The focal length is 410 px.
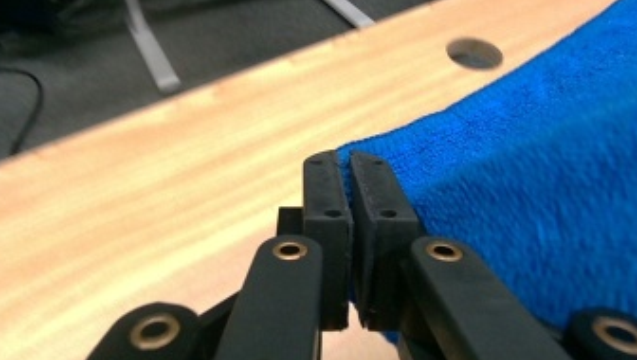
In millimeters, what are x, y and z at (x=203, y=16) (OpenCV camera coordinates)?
(-443, -633, 1543)

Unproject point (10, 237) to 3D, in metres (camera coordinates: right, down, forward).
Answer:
(-0.185, 0.035, 0.239)

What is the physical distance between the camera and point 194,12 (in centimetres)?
156.0

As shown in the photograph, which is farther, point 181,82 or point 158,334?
point 181,82

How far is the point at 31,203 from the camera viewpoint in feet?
0.83

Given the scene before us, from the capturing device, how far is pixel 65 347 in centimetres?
20.4

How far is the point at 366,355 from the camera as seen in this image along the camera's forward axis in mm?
209

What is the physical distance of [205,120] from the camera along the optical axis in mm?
305

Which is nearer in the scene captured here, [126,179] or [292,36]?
[126,179]

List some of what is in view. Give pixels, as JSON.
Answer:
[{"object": "blue cloth", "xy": [564, 182]}]

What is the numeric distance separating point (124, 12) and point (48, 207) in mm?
1571

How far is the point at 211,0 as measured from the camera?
1.62m

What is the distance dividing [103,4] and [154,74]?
0.59 metres

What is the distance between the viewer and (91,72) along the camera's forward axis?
4.318ft

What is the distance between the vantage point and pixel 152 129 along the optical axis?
0.975 feet

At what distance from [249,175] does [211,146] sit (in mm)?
39

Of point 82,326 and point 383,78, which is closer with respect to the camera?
point 82,326

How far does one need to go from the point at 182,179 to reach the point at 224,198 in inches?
1.31
